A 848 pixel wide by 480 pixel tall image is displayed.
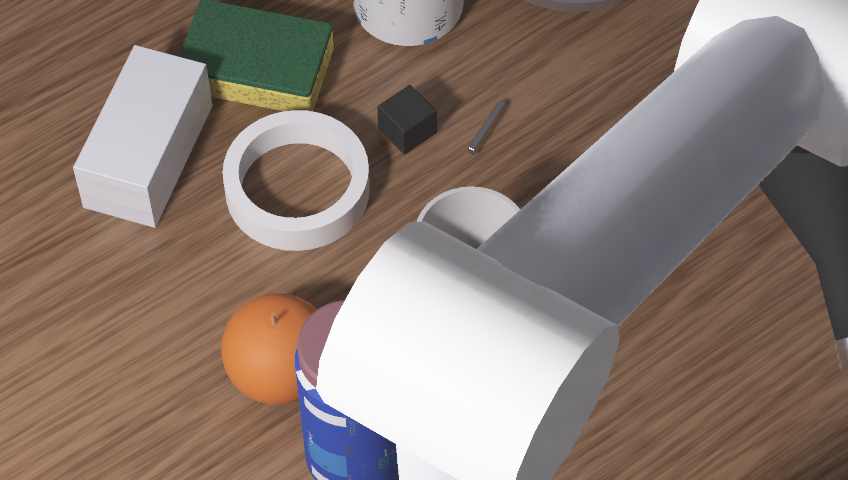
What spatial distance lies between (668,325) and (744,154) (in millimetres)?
459

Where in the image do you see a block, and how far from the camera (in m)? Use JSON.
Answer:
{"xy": [143, 136], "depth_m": 1.415}

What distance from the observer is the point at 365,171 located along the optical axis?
1.43m

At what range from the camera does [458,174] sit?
4.780 ft

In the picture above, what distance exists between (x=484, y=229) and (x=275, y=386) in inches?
6.69

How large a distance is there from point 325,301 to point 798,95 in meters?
0.50

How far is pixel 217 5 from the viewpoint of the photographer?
1.50 meters

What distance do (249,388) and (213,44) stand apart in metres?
0.28

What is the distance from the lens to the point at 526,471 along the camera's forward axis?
820 millimetres

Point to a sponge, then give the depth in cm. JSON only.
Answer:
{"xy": [260, 55], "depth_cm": 147.5}

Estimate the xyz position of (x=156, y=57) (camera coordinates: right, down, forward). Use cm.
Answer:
(-18.0, -12.3, 144.9)

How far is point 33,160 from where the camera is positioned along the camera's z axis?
1.47 meters

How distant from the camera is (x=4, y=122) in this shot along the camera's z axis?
58.33 inches

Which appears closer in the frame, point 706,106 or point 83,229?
point 706,106

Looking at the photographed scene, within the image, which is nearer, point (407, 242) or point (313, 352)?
point (407, 242)

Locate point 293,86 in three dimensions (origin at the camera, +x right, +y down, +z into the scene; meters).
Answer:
(-0.089, -0.104, 1.461)

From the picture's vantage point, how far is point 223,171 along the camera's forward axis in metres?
1.43

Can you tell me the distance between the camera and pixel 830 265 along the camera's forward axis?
1.25 m

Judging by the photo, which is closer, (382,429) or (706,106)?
(382,429)
